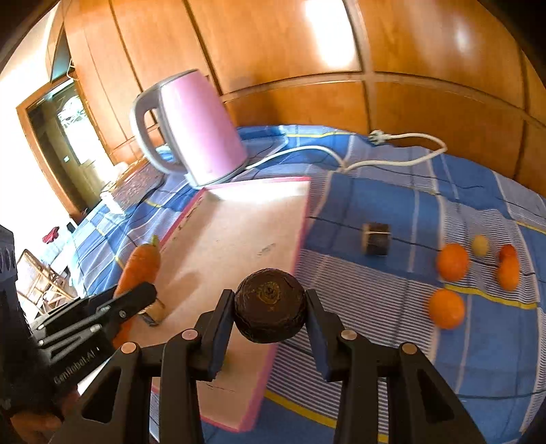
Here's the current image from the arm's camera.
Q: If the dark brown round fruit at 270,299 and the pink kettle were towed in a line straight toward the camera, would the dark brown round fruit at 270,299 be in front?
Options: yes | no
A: yes
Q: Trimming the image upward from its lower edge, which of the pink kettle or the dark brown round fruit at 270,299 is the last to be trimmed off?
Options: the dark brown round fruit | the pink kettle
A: the pink kettle
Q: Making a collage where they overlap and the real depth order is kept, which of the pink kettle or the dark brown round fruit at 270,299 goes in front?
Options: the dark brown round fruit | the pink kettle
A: the dark brown round fruit
